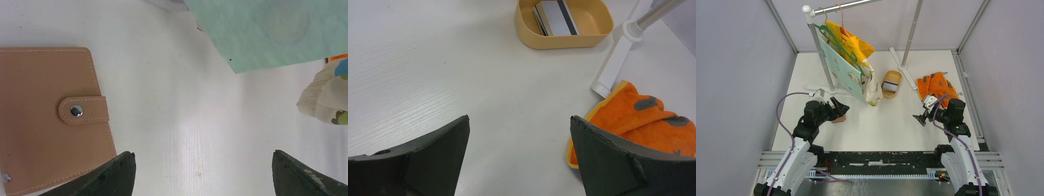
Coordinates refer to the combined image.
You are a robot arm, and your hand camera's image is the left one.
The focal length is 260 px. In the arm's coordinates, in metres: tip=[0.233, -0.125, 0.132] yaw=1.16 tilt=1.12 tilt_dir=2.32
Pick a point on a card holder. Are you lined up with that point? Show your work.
Card holder: at (43, 116)
Where the gripper would land if lowered vertically: (121, 153)
Gap right in the picture ≈ -0.067 m
Gap up in the picture ≈ 0.029 m
Picture right, in the arm's axes = (cos(yaw), sin(yaw)) = (cos(1.16), sin(1.16)) = (0.399, 0.917)
Picture up, in the arm's axes = (-sin(yaw), cos(yaw)) = (-0.917, 0.399)
Move = gap right * picture right + gap up * picture up = -0.067 * (0.399, 0.917) + 0.029 * (-0.917, 0.399) = (-0.053, -0.050) m
Target = tip + move = (0.233, -0.125) + (-0.053, -0.050) = (0.180, -0.175) m
Length of the move = sqrt((-0.053)^2 + (-0.050)^2) = 0.073 m
Lined up (within 0.02 m)? 0.073 >= 0.02, so no
